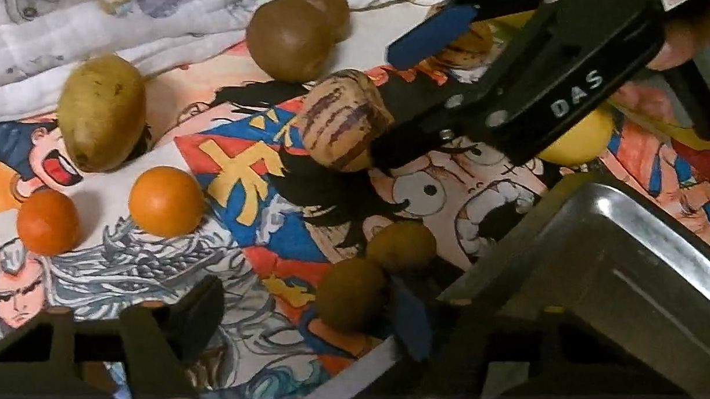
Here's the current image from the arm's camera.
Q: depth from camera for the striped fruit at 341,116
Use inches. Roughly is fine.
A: Estimated at 8 inches.
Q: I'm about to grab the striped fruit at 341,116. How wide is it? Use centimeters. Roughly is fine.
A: 4 centimeters
